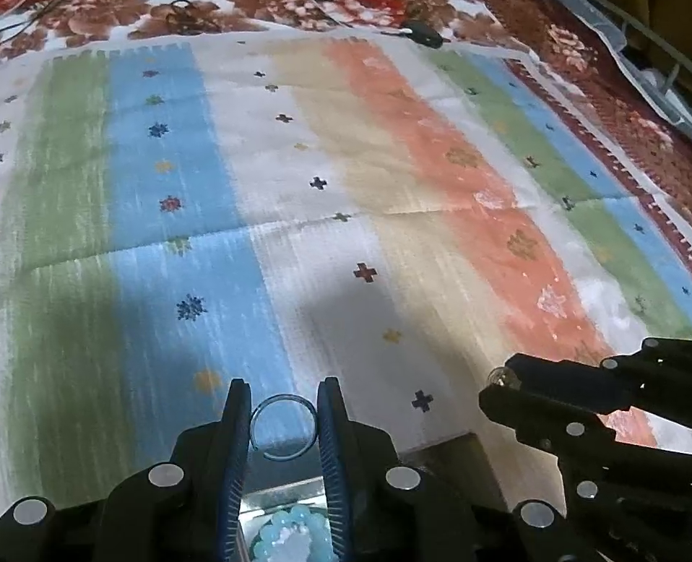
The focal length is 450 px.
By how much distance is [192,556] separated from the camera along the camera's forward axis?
60 mm

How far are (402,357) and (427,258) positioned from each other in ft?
0.34

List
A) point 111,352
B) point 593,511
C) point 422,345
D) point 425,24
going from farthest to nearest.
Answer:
point 425,24, point 422,345, point 111,352, point 593,511

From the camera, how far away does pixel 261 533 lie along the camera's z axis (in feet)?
0.73

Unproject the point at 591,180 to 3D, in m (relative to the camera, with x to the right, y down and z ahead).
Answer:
(0.378, -0.150, 0.589)

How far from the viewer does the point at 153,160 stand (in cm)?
39.7

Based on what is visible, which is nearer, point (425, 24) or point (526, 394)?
point (526, 394)

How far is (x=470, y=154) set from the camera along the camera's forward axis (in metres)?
0.52

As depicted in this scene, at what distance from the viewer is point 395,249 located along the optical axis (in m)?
0.39

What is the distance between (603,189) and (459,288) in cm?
38.4

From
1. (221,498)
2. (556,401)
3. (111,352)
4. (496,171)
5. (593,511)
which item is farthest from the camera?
(496,171)

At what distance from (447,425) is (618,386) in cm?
16.9

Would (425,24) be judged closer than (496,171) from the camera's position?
No

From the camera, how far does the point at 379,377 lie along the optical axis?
0.32 metres

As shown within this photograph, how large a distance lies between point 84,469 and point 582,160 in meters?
0.74

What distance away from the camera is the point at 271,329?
0.32m

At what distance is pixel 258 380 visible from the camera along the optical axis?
0.29 m

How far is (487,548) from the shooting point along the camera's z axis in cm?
6.6

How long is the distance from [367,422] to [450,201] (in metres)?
0.26

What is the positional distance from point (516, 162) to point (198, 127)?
1.316 ft

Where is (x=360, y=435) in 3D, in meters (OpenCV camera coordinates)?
(0.004, 0.035, 0.097)

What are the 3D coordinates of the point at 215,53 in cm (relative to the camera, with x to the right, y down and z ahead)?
(-17.5, -32.5, 55.0)

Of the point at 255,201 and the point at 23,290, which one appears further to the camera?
the point at 255,201
